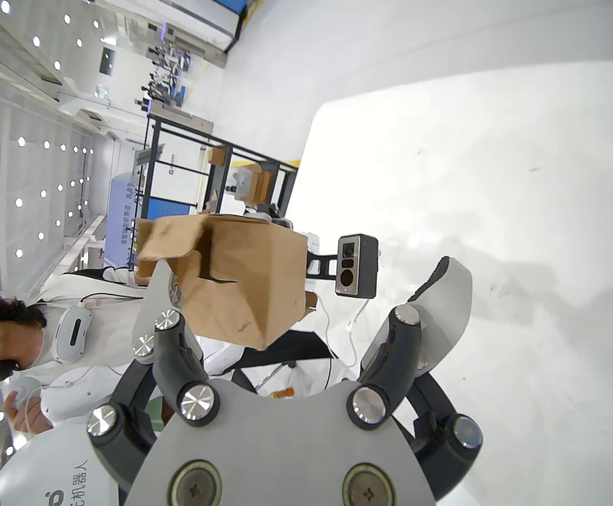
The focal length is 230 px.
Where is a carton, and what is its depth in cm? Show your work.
Position in the image: (239, 281)
Edge pixels: (217, 339), (225, 215)
Span in pixels = sqrt((225 - 217)^2 + (339 - 215)^2) = 124 px
Actual span ≈ 8.4 cm
Distance = focal length * actual span / span in pixels = 230 * 8.4 / 124 = 15.6 cm
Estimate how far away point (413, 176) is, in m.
0.429
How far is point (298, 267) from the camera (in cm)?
19.7
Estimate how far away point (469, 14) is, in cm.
96.3
